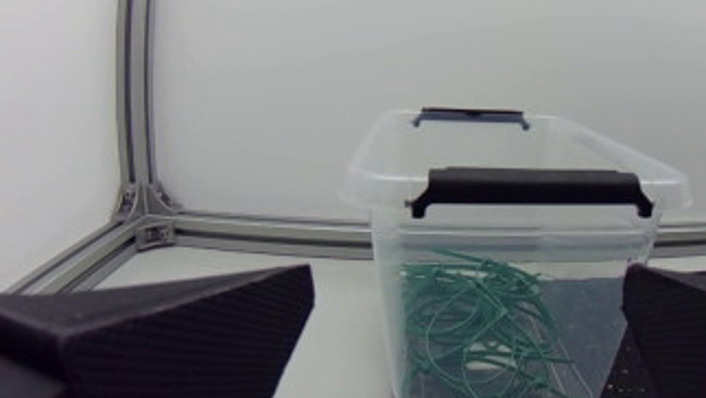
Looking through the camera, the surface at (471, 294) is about 0.25 m away.
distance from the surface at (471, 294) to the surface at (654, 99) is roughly 0.48 m
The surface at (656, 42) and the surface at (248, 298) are 0.65 m apart.
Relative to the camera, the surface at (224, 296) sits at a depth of 0.08 m.
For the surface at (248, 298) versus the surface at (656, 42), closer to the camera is the surface at (248, 298).
